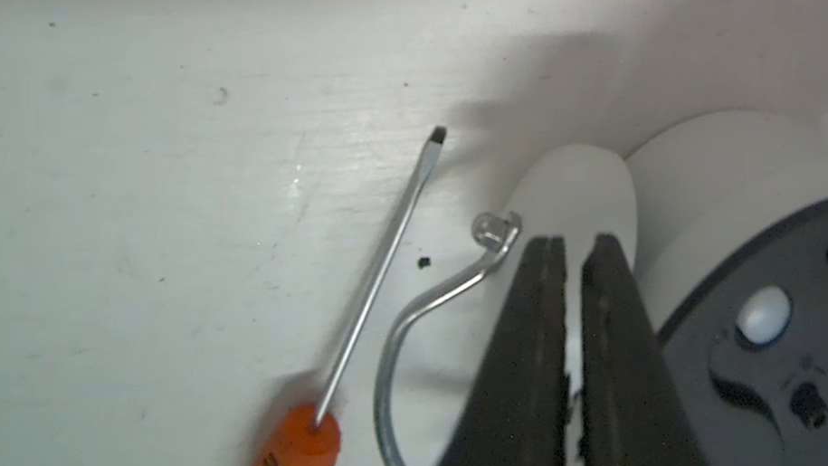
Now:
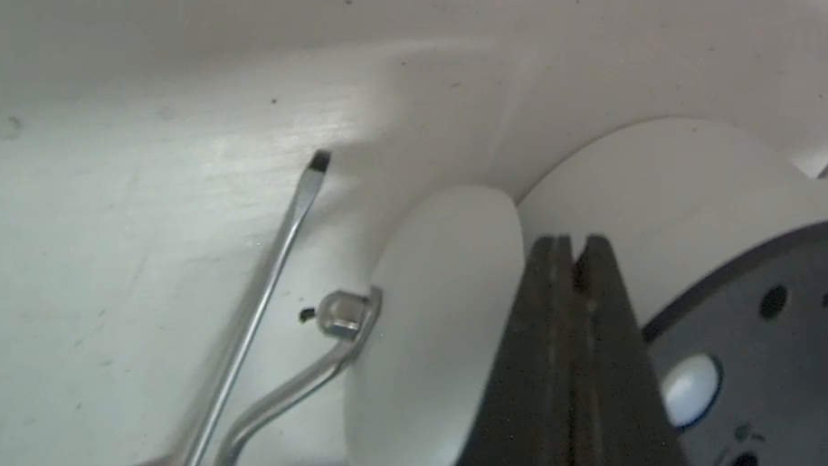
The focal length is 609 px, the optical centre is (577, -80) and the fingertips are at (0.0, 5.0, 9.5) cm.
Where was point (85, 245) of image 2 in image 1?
[265, 192]
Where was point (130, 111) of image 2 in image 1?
[303, 88]
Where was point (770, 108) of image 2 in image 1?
[820, 109]
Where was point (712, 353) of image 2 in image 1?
[784, 286]
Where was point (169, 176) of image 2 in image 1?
[327, 141]
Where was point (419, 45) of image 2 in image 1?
[517, 43]
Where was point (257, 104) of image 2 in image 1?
[393, 87]
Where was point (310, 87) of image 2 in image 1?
[432, 75]
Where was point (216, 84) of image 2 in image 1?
[364, 69]
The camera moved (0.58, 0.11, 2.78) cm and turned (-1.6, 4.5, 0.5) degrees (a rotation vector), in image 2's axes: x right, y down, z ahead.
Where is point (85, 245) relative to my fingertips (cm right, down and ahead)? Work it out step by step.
Match in image 1: (265, 192)
Lens distortion: small
Corrected for the turn = (265, 192) rotated by (1.6, -4.5, -0.5) degrees = (209, 186)
Disparity in x = 209 - 85 = 124 px
Pixels from centre = 209 - 577 = -368 px
Depth = (focal length · move right - pixels from centre · move ahead) / disparity = (609 · 0.58 - (-368) · 2.78) / 124 = (353.22 - (-1023.04)) / 124 = 1376.26 / 124 = 11.1 cm
Right of the camera ≈ -9.0 cm
Down from the camera ≈ 5.5 cm
From the fingertips = (right, down, depth) - fingertips = (-9.0, 5.5, 11.1) - (0.0, 5.0, 9.5) = (-9.0, 0.5, 1.6) cm
Between the fingers? no
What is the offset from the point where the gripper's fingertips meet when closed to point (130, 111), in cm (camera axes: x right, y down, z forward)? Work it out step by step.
Match in image 1: (303, 88)
Lens distortion: small
Corrected for the turn = (303, 88) rotated by (1.6, -4.5, -0.5) degrees = (247, 79)
Disparity in x = 247 - 130 = 117 px
Pixels from centre = 247 - 577 = -330 px
Depth = (focal length · move right - pixels from centre · move ahead) / disparity = (609 · 0.58 - (-330) · 2.78) / 117 = (353.22 - (-917.4)) / 117 = 1270.62 / 117 = 10.9 cm
Right of the camera ≈ -8.0 cm
Down from the camera ≈ 3.2 cm
From the fingertips = (right, down, depth) - fingertips = (-8.0, 3.2, 10.9) - (0.0, 5.0, 9.5) = (-8.0, -1.8, 1.4) cm
Between the fingers? no
